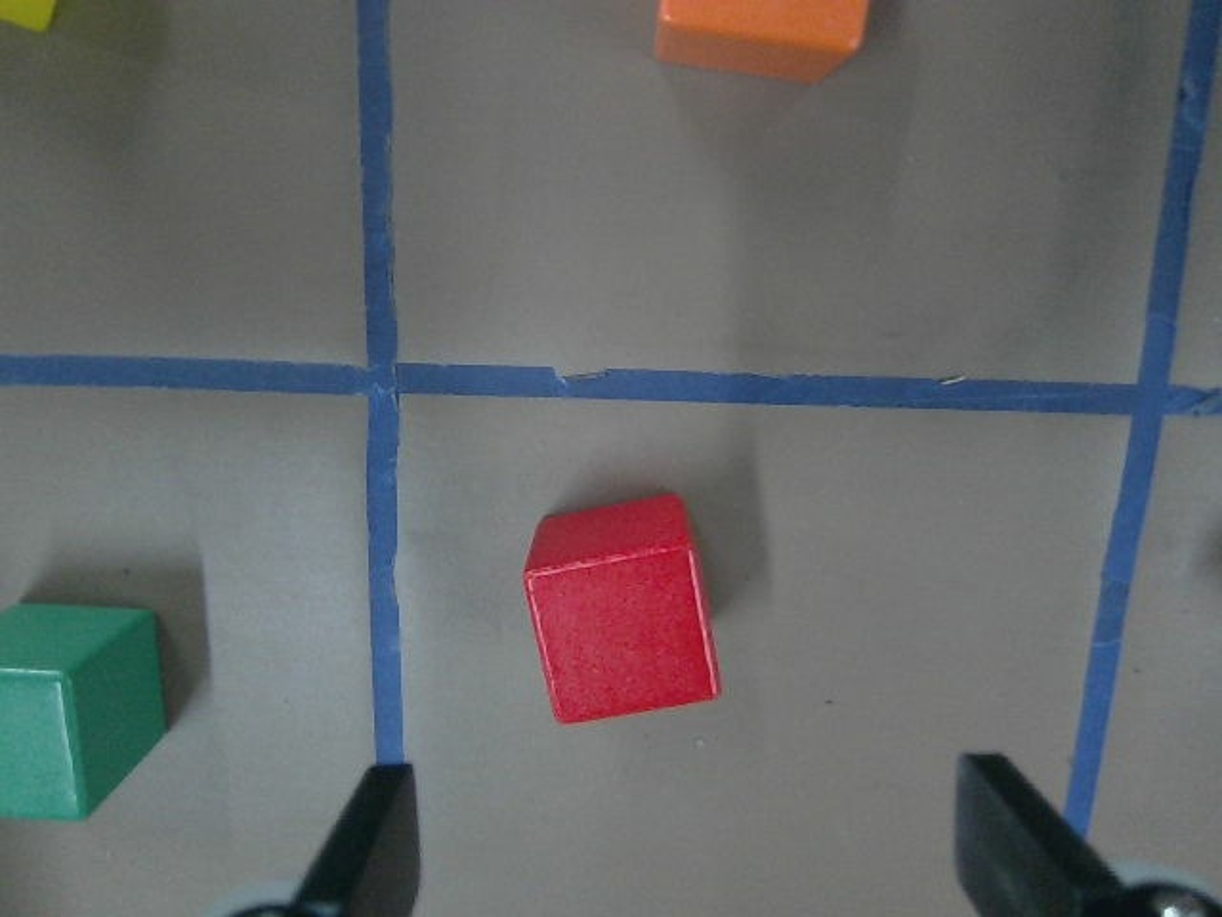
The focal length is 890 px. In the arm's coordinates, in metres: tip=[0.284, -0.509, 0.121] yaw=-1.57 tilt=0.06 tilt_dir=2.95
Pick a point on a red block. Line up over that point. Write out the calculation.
Red block: at (617, 600)
Where the gripper would land: (661, 611)
Offset right in the picture ≈ -0.012 m
Offset up in the picture ≈ 0.004 m
Picture right, in the arm's axes = (cos(yaw), sin(yaw)) = (cos(-1.57), sin(-1.57)) = (0.001, -1.000)
Picture up, in the arm's axes = (-sin(yaw), cos(yaw)) = (1.000, 0.001)
Move = offset right × picture right + offset up × picture up = -0.012 × (0.001, -1.000) + 0.004 × (1.000, 0.001) = (0.004, 0.012) m
Target = tip + move = (0.284, -0.509) + (0.004, 0.012) = (0.288, -0.497) m
Length of the move = √(0.004² + 0.012²) = 0.013 m
Lined up to begin with (within 0.02 m)? 0.013 < 0.02, so yes
